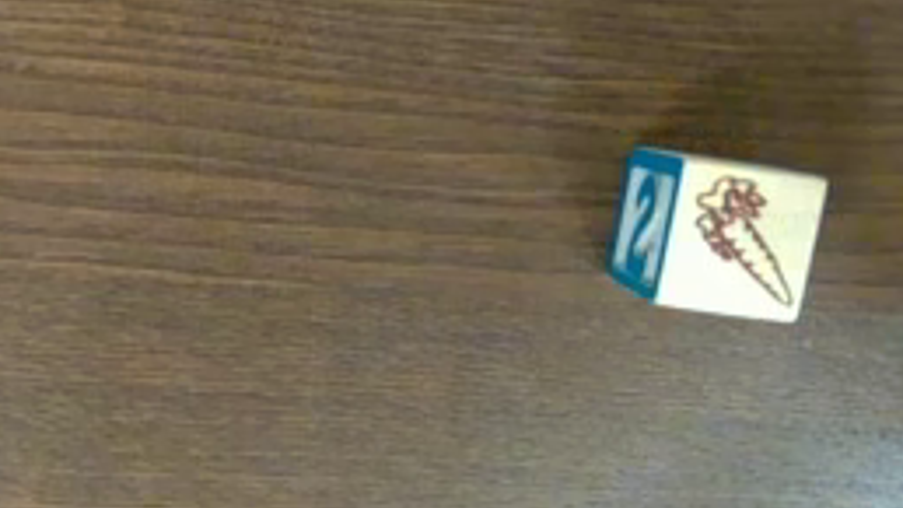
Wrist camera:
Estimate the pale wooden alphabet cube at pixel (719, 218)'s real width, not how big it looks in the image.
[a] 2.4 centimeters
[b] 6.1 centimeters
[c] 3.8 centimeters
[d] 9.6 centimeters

c

